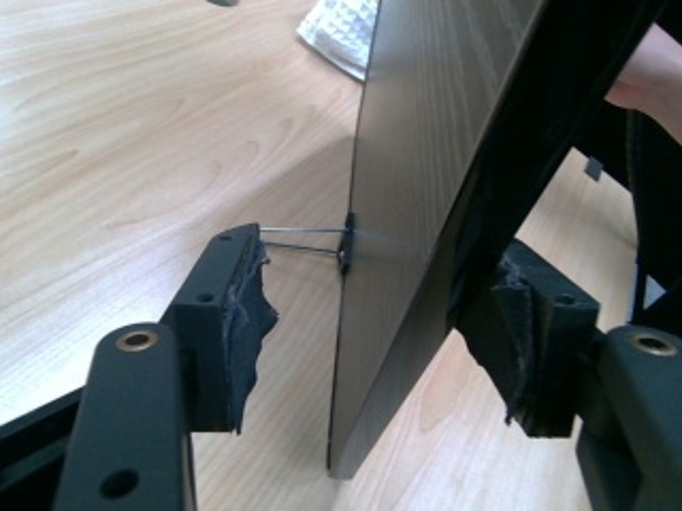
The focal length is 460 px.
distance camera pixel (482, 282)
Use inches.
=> 3.6 in.
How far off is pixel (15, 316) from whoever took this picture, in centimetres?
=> 22.3 cm.
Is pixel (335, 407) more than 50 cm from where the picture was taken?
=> No.
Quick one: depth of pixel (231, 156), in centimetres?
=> 34.5 cm.
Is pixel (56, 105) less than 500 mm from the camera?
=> Yes.
